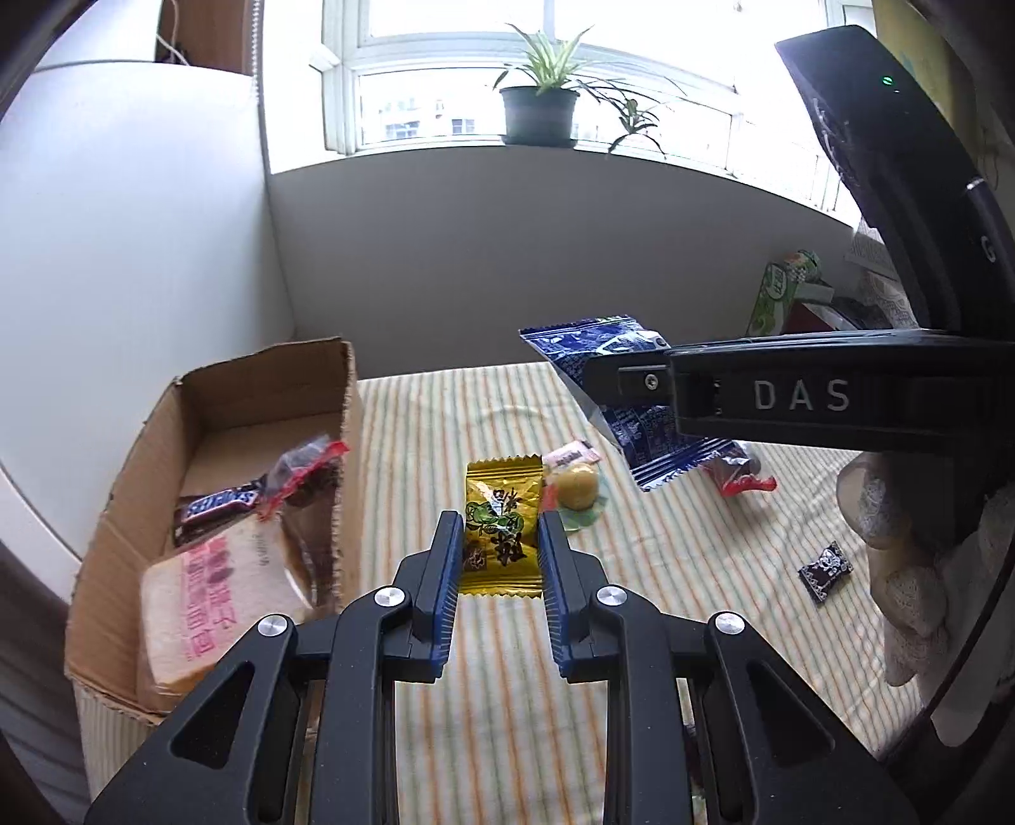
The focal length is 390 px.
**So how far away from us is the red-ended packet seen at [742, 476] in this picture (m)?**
The camera is 0.222 m from the red-ended packet seen at [742, 476].

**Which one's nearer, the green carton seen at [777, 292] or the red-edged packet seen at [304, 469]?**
Going with the red-edged packet.

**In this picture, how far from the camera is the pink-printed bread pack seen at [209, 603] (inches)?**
Around 4.8 in.

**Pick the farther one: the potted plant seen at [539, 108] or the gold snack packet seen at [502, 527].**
That's the potted plant.

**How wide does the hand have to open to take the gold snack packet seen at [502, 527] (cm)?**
About 2.0 cm.

